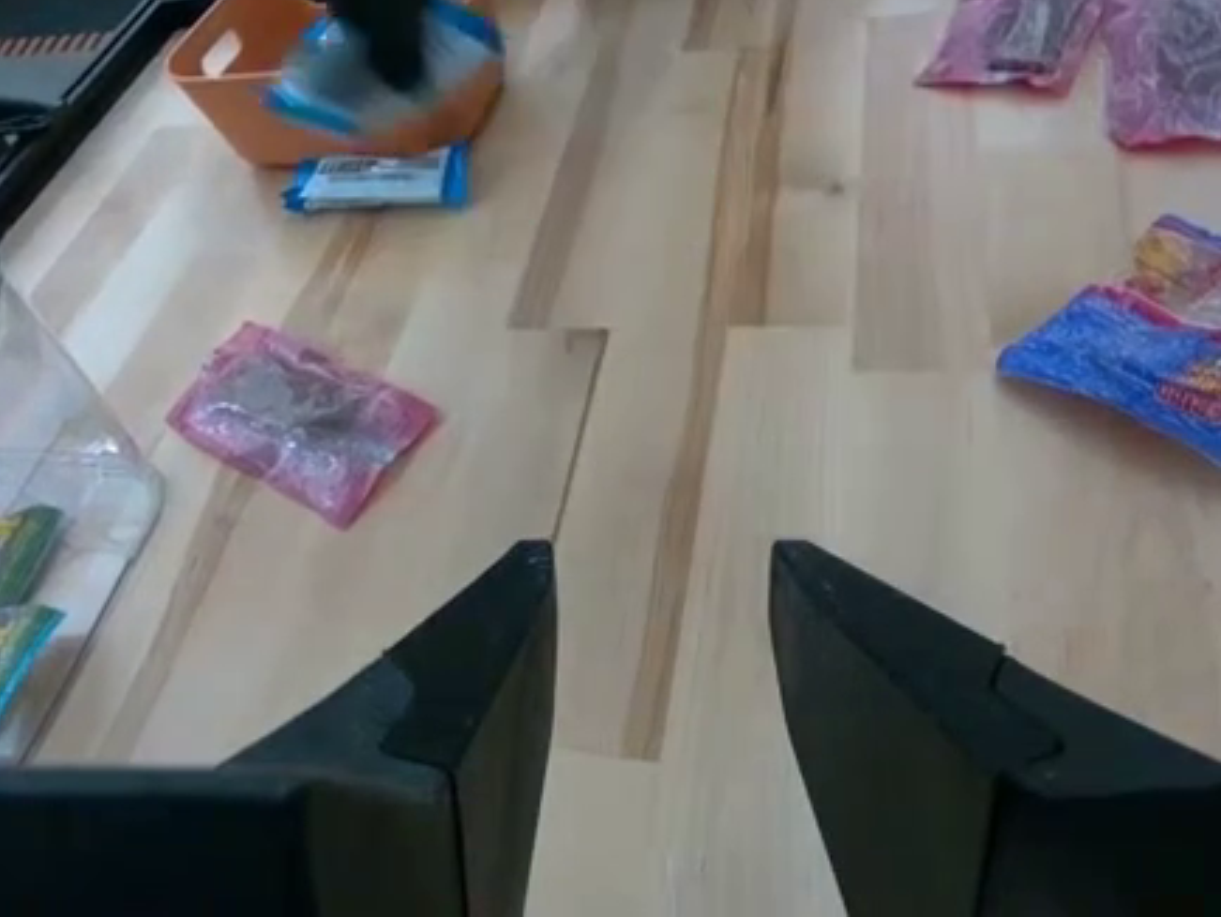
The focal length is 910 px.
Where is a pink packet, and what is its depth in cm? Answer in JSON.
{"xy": [282, 412], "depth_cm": 35.5}
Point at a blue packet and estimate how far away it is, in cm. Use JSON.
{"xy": [339, 184], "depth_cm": 42.1}
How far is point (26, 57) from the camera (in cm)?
290.8
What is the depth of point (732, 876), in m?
0.219
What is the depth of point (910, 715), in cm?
6.9
